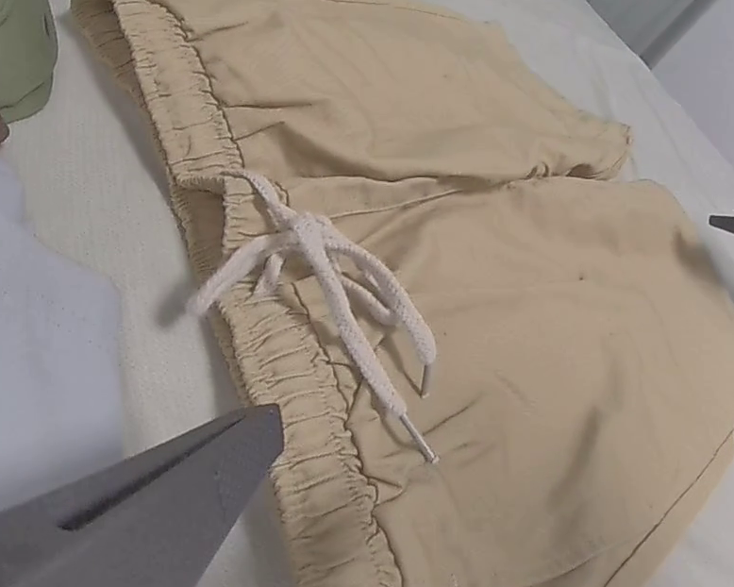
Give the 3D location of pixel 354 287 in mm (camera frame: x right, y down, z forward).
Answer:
(-5, -2, 200)

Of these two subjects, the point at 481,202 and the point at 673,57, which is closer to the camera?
the point at 481,202

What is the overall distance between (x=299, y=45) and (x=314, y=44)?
0.056ft

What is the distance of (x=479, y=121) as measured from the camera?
0.34 meters

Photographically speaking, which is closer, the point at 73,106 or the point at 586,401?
the point at 73,106

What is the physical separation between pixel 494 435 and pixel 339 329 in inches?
3.17

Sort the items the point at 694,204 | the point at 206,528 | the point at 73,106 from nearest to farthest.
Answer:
the point at 206,528, the point at 73,106, the point at 694,204

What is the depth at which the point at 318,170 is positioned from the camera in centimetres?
21.7

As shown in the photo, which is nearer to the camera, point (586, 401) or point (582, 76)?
point (586, 401)

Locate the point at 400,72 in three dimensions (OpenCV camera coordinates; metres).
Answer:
(0.018, -0.142, 0.299)

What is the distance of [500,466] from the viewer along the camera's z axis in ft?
0.66

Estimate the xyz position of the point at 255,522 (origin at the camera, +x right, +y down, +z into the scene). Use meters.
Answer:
(-0.037, 0.073, 0.159)

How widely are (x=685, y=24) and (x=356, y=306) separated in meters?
2.34

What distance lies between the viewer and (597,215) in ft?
1.12

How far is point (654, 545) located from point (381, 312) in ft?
0.60

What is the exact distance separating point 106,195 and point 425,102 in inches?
7.81

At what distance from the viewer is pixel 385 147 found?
0.788 ft

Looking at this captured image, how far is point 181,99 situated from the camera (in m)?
0.20

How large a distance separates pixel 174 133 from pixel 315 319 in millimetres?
94

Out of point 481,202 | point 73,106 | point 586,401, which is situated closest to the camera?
point 73,106

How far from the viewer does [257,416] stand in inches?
4.11

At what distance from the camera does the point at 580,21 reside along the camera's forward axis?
94.6cm

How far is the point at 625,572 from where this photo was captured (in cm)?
20.2
